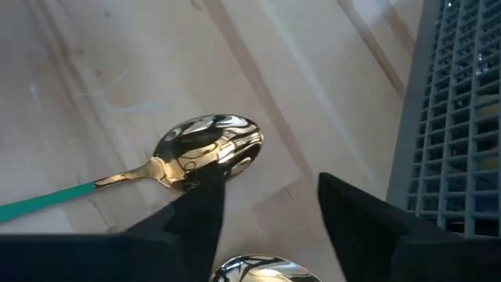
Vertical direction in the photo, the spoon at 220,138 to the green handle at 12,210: down.
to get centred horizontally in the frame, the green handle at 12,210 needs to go right.
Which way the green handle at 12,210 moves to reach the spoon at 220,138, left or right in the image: right.
